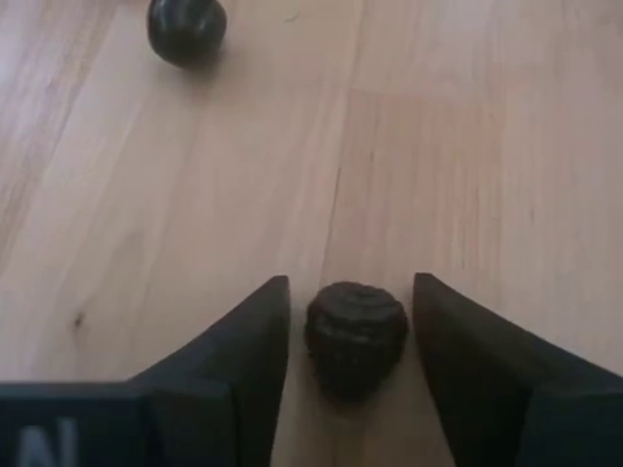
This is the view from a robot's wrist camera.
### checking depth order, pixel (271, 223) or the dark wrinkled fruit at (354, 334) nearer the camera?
dark wrinkled fruit at (354, 334)

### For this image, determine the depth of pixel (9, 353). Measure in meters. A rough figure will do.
0.11

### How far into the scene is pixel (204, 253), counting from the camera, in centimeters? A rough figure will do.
11

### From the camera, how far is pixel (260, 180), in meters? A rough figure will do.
0.12

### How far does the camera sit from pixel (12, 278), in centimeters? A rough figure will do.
12

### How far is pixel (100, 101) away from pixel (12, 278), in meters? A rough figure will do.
0.06

